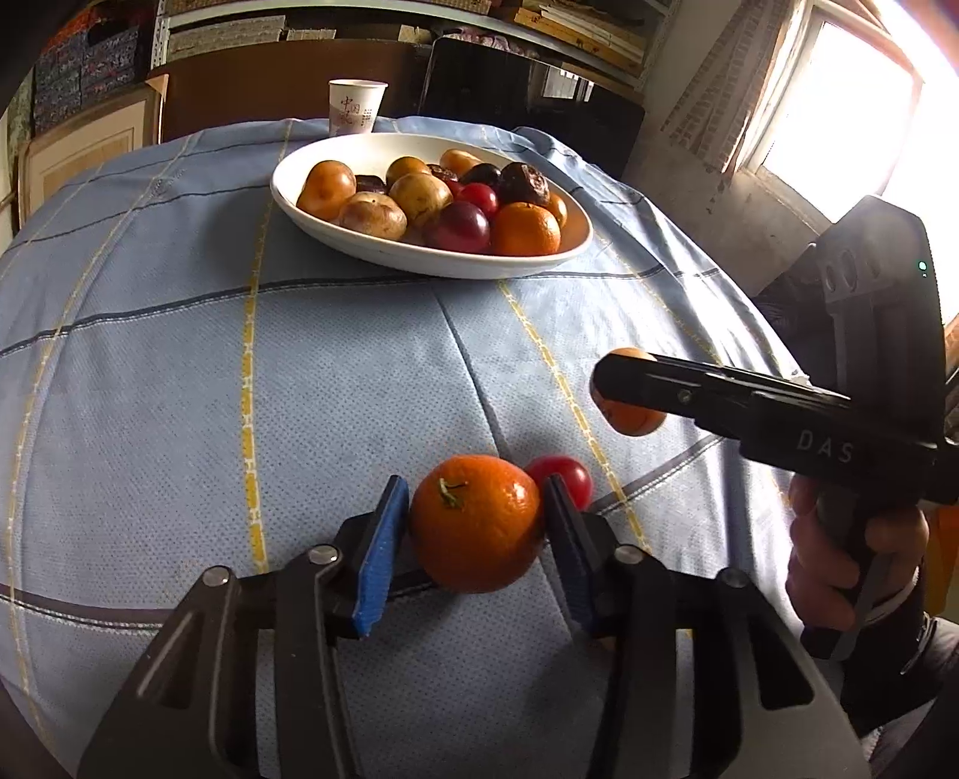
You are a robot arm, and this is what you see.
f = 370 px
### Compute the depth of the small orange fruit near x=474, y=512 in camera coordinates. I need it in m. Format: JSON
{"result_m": 0.099}

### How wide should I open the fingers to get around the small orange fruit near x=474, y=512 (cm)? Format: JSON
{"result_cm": 3.9}

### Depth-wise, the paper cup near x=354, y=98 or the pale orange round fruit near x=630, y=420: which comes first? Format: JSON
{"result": "pale orange round fruit"}

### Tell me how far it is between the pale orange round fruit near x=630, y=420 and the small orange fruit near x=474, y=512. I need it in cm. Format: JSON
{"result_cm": 8.2}

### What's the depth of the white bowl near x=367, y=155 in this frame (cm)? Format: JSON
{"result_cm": 29.4}

